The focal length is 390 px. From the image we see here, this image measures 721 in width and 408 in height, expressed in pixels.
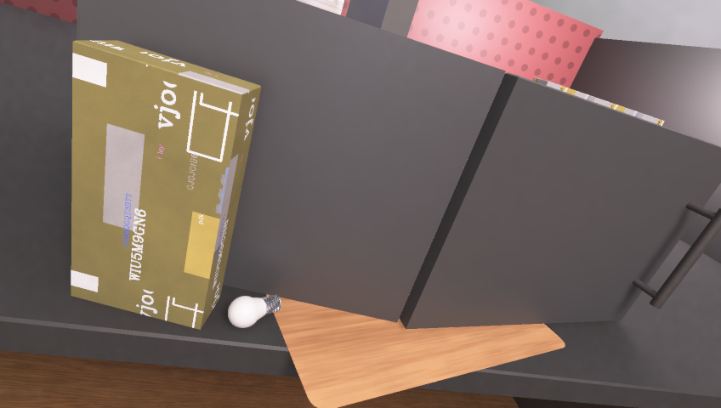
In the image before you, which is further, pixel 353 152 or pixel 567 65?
pixel 567 65

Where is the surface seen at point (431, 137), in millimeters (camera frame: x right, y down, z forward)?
(52, -49, 285)

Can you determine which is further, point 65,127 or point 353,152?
point 65,127

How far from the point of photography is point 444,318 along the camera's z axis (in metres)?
0.358

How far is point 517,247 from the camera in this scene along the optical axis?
1.135 feet

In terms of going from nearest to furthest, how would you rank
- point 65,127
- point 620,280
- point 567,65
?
point 620,280, point 65,127, point 567,65

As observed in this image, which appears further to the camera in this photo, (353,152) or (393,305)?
(393,305)

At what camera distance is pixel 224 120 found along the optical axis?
0.221m

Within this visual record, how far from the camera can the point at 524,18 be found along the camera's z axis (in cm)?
133.9

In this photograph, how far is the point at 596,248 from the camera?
39.0 cm

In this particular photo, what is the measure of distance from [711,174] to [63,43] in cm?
121.1

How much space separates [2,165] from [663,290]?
70.1cm

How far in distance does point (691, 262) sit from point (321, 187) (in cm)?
39.2

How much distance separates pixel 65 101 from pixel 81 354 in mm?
491

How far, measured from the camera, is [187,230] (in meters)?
0.250

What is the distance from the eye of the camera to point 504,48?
54.13 inches

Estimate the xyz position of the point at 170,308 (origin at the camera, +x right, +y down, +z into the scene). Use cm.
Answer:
(-13.4, 7.4, 27.5)

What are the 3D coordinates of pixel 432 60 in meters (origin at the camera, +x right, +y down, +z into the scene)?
(0.049, -0.097, 0.263)

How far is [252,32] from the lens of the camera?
252 mm

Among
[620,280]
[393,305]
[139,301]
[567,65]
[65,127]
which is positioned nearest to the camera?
[139,301]

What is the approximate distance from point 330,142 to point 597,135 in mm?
215

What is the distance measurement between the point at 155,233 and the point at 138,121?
0.236 ft

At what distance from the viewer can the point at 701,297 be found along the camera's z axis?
0.657 metres
